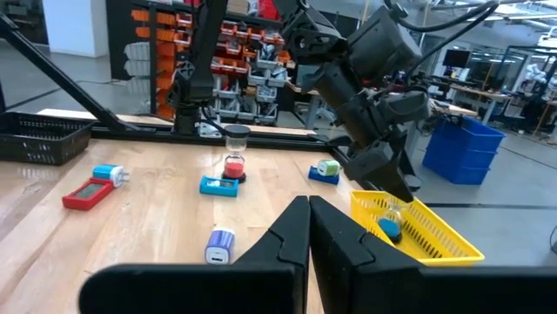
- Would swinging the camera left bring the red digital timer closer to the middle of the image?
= yes
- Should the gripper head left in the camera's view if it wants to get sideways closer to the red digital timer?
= yes
